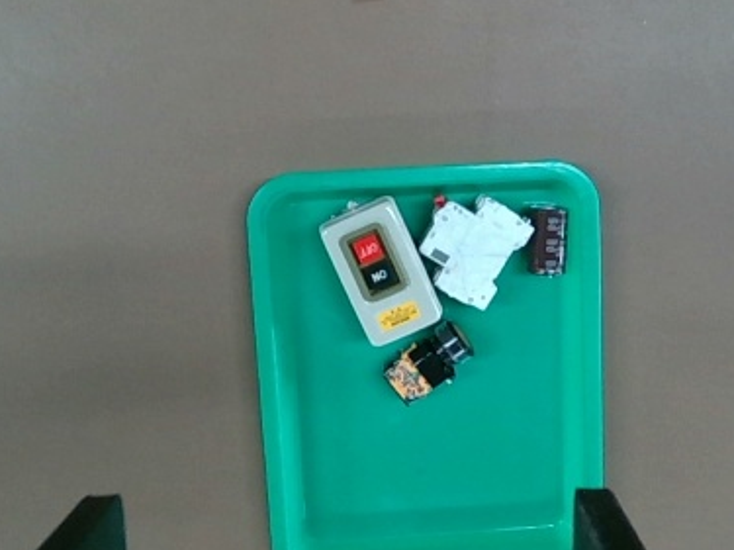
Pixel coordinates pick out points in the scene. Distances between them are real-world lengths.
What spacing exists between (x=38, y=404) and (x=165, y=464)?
11.2cm

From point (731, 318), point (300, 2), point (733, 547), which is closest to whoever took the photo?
point (300, 2)

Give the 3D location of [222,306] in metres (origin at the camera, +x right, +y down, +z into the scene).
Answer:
(-0.113, 0.024, 0.606)

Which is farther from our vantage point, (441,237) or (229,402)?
(229,402)

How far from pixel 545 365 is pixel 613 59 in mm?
246

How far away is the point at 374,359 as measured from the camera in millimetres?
612

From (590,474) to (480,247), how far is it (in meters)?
0.21

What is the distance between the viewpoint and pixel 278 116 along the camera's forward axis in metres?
0.57

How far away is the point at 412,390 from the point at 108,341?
0.796 ft

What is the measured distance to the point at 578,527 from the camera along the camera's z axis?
0.14m

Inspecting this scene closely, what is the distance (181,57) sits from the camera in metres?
0.57

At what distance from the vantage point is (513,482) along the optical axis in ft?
2.07

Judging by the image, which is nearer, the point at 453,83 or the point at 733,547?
the point at 453,83

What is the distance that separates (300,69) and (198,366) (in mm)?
248

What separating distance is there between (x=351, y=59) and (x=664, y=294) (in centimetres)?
31.0

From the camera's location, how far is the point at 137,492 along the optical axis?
2.100ft

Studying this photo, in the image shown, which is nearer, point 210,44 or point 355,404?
point 210,44

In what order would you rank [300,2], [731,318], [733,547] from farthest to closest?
[733,547] → [731,318] → [300,2]

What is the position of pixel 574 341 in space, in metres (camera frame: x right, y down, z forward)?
(0.165, 0.052, 0.602)

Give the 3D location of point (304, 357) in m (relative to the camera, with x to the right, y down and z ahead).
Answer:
(-0.049, 0.064, 0.612)

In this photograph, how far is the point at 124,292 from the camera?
23.82 inches

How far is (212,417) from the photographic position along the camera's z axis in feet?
2.05

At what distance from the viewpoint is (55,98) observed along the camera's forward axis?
57.4cm
